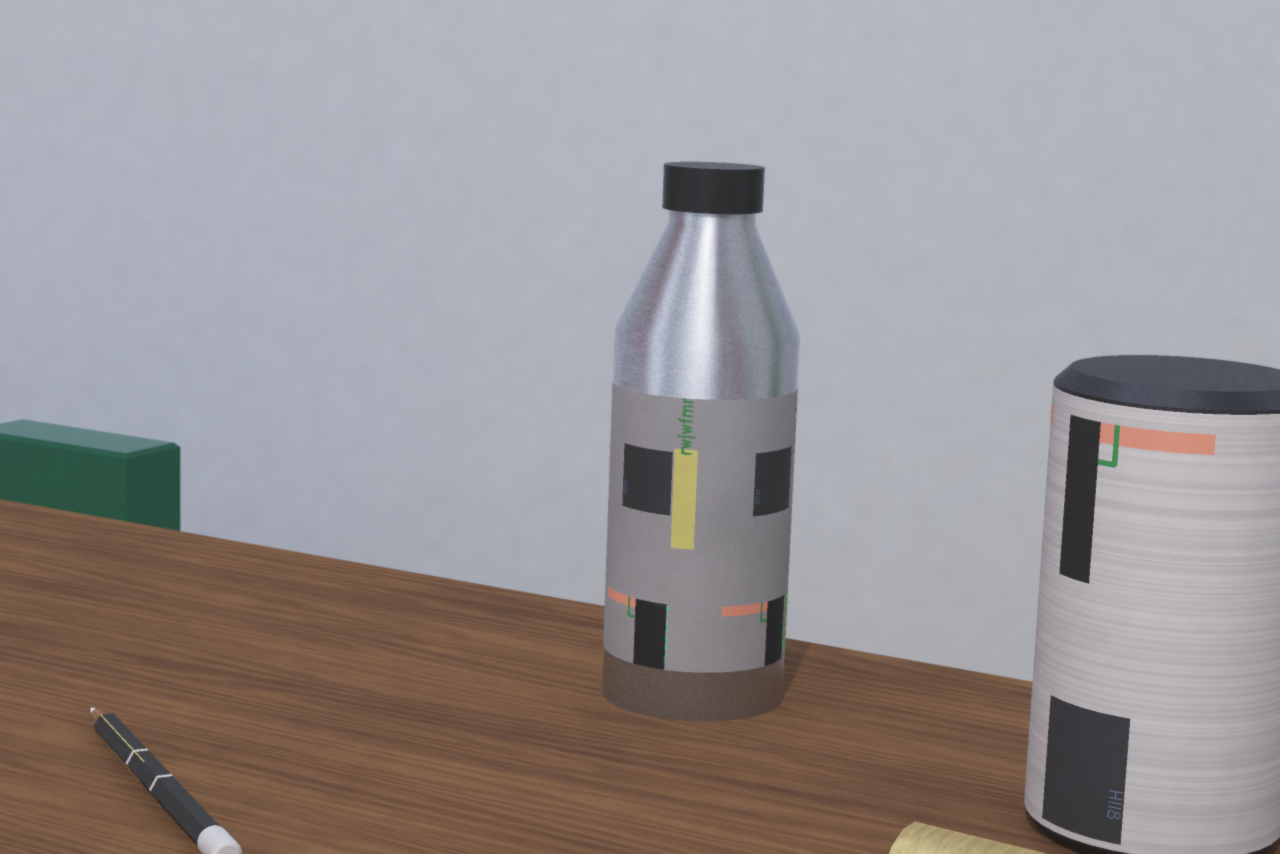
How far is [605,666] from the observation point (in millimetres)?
712

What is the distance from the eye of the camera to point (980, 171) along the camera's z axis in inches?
123.07

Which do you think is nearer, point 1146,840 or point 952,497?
point 1146,840

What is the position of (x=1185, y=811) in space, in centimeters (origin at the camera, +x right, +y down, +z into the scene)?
(13.5, 9.5, 57.8)

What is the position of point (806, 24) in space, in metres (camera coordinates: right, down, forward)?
(0.221, -0.535, 3.106)

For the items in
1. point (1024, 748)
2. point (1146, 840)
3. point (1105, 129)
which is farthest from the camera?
point (1105, 129)

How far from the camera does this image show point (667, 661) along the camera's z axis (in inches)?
27.21

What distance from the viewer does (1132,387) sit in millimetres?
569

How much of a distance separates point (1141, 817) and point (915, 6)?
2608 mm

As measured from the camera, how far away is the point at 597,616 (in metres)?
0.81

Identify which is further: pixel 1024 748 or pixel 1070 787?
pixel 1024 748

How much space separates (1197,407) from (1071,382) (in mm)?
36

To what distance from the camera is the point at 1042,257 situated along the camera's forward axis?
314.1 cm

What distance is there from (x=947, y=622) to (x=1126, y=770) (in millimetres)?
2682

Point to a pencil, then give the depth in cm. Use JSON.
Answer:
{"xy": [163, 786], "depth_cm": 60.0}

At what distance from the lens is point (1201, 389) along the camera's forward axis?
565 mm

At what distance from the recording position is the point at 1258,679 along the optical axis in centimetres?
57.7

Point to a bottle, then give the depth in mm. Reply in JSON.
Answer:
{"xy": [701, 462], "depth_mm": 679}

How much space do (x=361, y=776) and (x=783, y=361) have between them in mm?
172
